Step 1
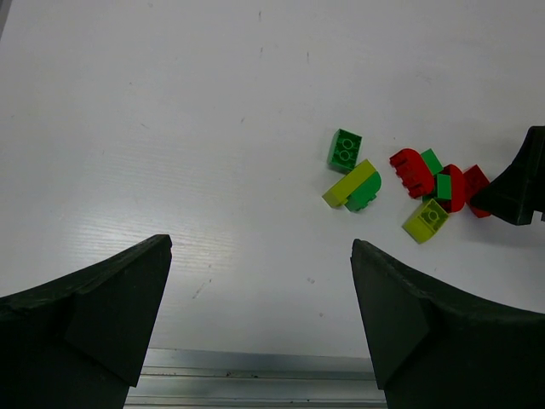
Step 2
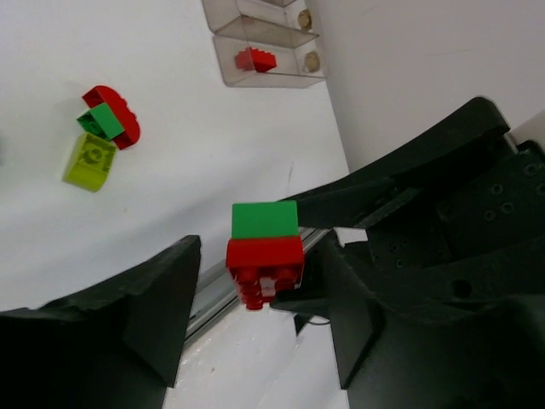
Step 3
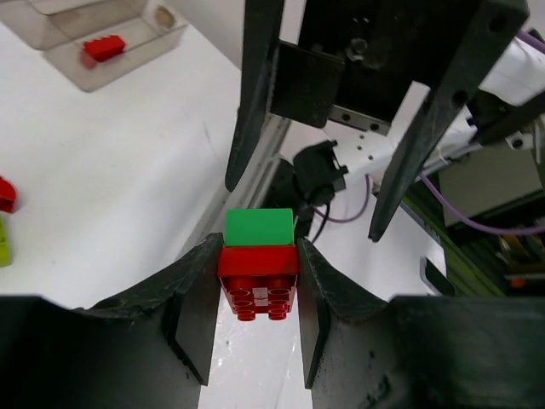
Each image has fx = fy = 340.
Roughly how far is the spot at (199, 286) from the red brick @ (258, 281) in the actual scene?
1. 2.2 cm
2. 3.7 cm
2
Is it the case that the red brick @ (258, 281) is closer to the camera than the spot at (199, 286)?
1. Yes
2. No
2
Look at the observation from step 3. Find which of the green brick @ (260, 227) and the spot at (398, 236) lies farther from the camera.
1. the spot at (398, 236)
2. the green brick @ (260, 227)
1
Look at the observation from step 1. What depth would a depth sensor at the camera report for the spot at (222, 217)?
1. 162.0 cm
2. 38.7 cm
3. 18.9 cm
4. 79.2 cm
2
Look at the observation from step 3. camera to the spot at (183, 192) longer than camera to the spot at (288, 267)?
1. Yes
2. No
1
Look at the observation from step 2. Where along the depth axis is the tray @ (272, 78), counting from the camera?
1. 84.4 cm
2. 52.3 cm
2
